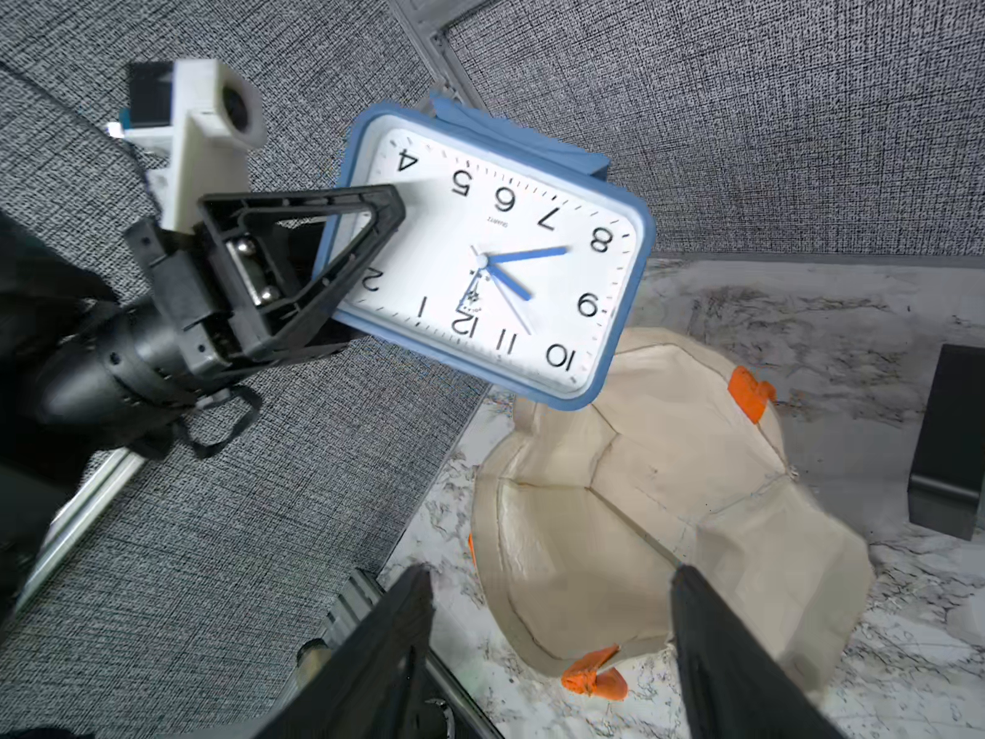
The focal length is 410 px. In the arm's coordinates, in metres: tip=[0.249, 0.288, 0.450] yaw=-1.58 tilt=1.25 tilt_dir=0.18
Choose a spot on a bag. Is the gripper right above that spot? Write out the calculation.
Bag: at (648, 499)
Going straight down, the gripper lands at: (785, 723)
Error right in the image ≈ -0.082 m
Error up in the image ≈ 0.197 m
Image right, in the arm's axes = (cos(yaw), sin(yaw)) = (cos(-1.58), sin(-1.58)) = (-0.009, -1.000)
Image up, in the arm's axes = (-sin(yaw), cos(yaw)) = (1.000, -0.009)
Move = error right * image right + error up * image up = -0.082 * (-0.009, -1.000) + 0.197 * (1.000, -0.009) = (0.198, 0.080) m
New position = tip + move = (0.249, 0.288) + (0.198, 0.080) = (0.447, 0.368) m
Length of the move = sqrt(0.198^2 + 0.080^2) = 0.214 m
Lined up (within 0.02 m)? 0.214 >= 0.02, so no
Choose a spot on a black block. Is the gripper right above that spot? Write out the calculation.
Black block: at (955, 435)
Going straight down, the gripper lands at: (785, 723)
Error right in the image ≈ 0.203 m
Error up in the image ≈ 0.168 m
Image right, in the arm's axes = (cos(yaw), sin(yaw)) = (cos(-1.58), sin(-1.58)) = (-0.009, -1.000)
Image up, in the arm's axes = (-sin(yaw), cos(yaw)) = (1.000, -0.009)
Move = error right * image right + error up * image up = 0.203 * (-0.009, -1.000) + 0.168 * (1.000, -0.009) = (0.166, -0.205) m
New position = tip + move = (0.249, 0.288) + (0.166, -0.205) = (0.415, 0.083) m
Length of the move = sqrt(0.166^2 + (-0.205)^2) = 0.264 m
Lined up (within 0.02 m)? 0.264 >= 0.02, so no
